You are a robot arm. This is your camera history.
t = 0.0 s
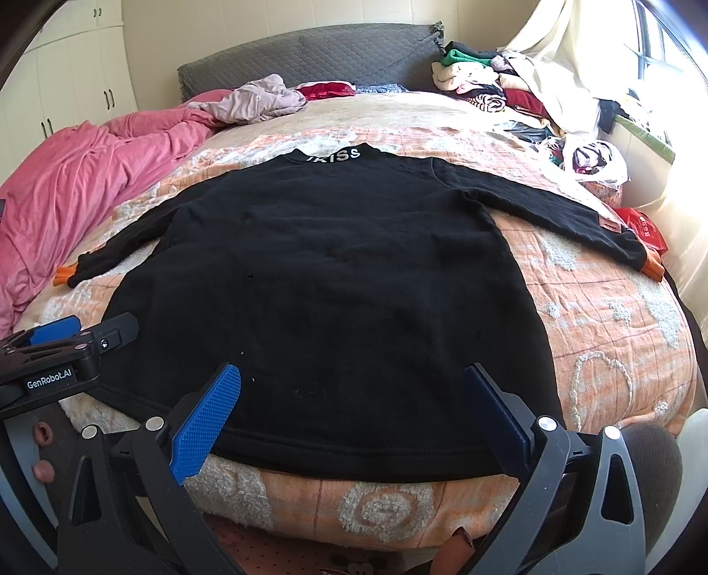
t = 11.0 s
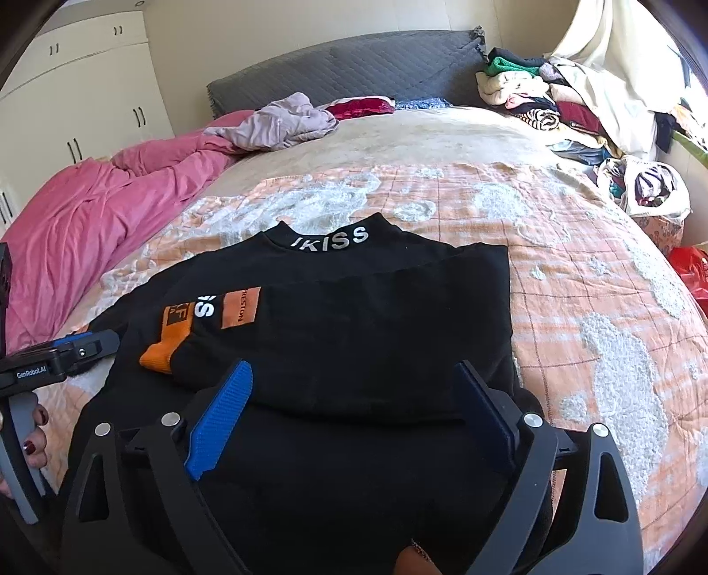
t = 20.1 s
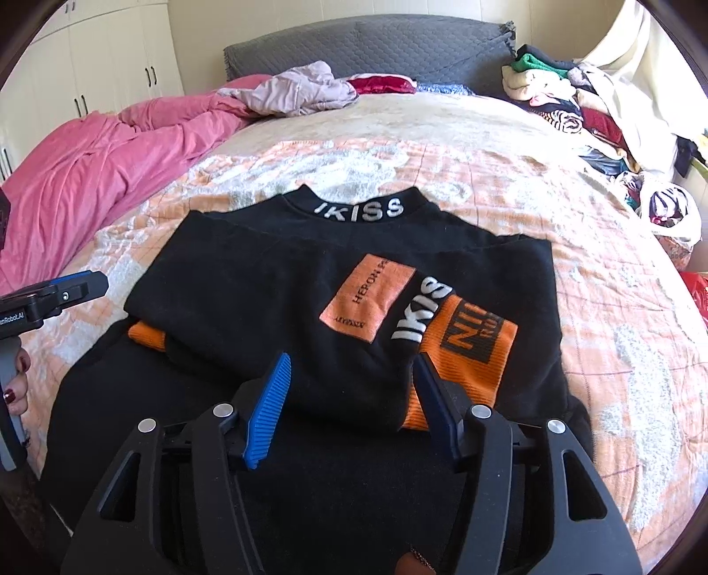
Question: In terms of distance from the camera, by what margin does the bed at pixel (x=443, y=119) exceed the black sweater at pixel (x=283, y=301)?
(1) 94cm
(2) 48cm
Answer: (2) 48cm

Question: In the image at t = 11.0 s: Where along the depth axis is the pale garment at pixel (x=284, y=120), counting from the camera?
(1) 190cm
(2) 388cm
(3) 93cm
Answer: (3) 93cm

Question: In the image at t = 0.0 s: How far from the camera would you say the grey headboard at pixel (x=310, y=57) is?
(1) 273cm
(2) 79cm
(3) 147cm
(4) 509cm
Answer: (3) 147cm

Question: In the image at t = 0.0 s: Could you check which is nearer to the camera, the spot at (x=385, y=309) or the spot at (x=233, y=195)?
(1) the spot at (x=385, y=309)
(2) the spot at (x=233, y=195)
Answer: (1) the spot at (x=385, y=309)

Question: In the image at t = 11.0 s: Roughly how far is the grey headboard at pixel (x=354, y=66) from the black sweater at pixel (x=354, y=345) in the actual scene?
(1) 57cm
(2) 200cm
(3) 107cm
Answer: (2) 200cm

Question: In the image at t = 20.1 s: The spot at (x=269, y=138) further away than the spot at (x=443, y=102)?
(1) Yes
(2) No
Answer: (2) No

